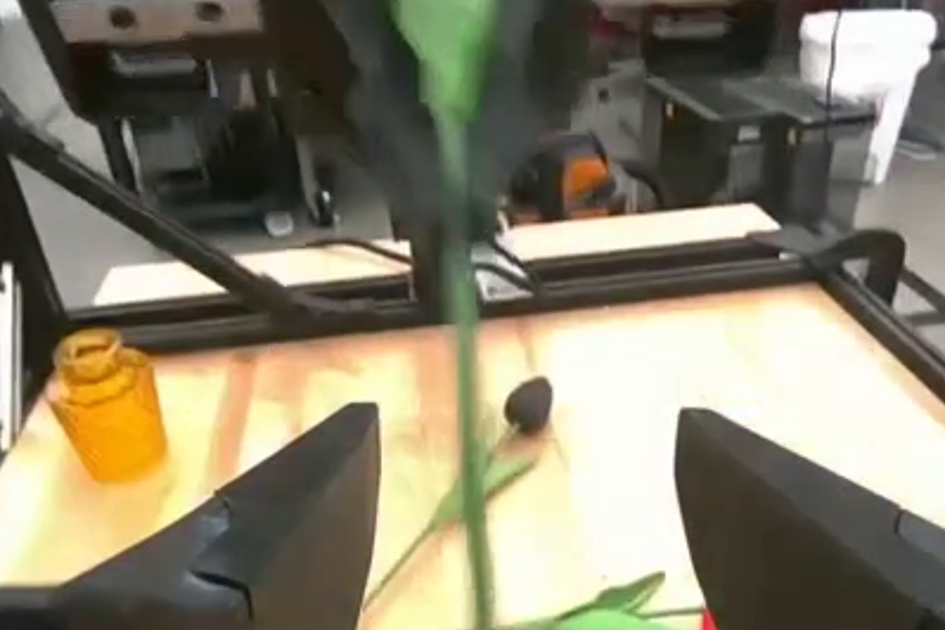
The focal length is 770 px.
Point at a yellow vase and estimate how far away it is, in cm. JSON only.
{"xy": [103, 399], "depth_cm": 53.3}
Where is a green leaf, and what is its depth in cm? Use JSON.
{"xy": [595, 626], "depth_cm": 42.0}
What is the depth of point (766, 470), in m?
0.083
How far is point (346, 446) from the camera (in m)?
0.088
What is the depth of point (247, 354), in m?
0.698
